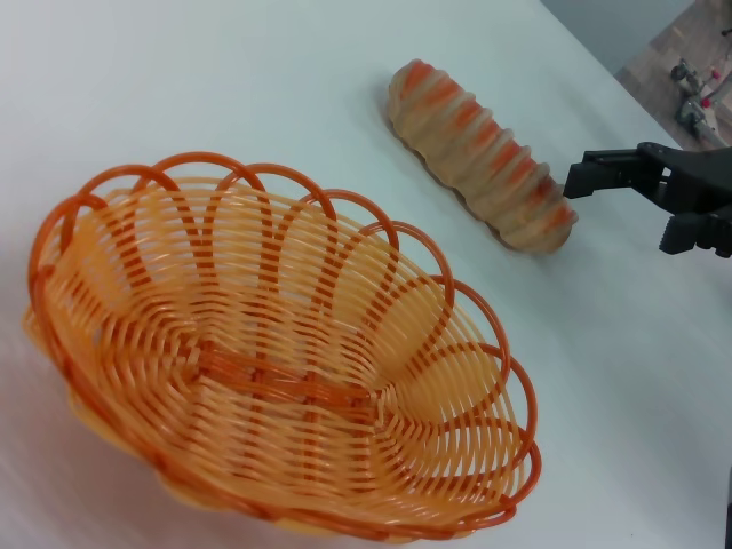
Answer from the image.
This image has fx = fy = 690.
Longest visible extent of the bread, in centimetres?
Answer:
13.5
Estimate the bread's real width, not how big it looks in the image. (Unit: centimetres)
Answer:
4.5
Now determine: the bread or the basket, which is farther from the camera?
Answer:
bread
